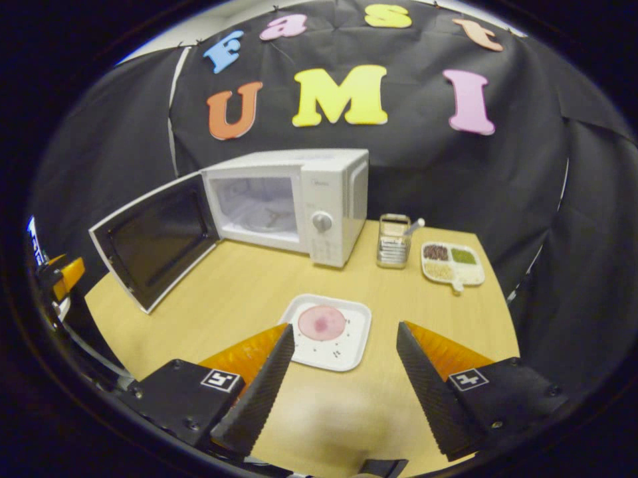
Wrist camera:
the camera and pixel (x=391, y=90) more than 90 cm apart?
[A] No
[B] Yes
[A] No

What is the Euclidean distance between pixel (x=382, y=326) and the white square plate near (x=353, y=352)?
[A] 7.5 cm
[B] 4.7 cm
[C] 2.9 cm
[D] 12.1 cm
[A] 7.5 cm

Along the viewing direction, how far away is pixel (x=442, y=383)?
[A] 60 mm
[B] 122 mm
[A] 60 mm

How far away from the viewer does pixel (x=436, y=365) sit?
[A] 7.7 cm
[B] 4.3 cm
[A] 7.7 cm

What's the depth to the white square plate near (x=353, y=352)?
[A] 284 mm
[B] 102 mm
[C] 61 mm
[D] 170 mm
[A] 284 mm

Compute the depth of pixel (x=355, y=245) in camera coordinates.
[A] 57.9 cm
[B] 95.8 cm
[A] 57.9 cm

